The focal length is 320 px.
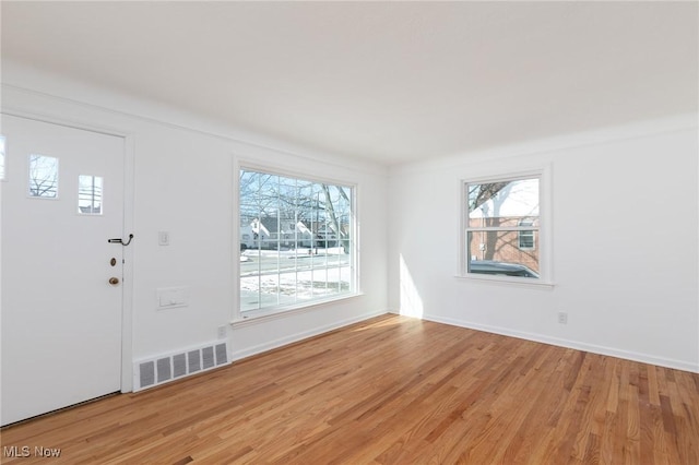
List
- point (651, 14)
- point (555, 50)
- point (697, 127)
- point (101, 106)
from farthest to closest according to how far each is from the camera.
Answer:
point (697, 127) > point (101, 106) > point (555, 50) > point (651, 14)

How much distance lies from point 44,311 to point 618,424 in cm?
403

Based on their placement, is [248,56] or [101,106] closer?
[248,56]

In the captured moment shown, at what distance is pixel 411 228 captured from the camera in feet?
16.3

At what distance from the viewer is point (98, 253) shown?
2523 mm

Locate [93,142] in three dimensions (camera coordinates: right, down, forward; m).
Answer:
(-1.98, -0.70, 2.51)

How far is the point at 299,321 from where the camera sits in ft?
12.9

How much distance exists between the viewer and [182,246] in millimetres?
2963

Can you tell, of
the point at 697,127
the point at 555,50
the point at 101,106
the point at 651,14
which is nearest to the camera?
the point at 651,14

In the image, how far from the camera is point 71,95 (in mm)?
2391

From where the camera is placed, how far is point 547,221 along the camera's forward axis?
3.78 m

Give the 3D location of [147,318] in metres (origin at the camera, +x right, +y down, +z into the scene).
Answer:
(-1.71, 0.73, 2.75)

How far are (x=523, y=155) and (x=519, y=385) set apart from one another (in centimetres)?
265

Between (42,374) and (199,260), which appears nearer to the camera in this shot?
(42,374)

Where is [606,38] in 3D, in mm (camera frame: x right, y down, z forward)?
(1487, -1121, 1870)

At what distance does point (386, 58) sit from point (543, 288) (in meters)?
3.24

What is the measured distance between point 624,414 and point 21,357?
4181mm

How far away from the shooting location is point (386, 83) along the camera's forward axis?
2408mm

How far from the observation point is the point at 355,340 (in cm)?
390

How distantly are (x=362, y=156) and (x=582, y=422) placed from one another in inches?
143

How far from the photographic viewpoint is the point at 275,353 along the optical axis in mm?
3498

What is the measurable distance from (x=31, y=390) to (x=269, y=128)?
2.81 metres

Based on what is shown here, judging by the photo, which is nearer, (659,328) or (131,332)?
(131,332)
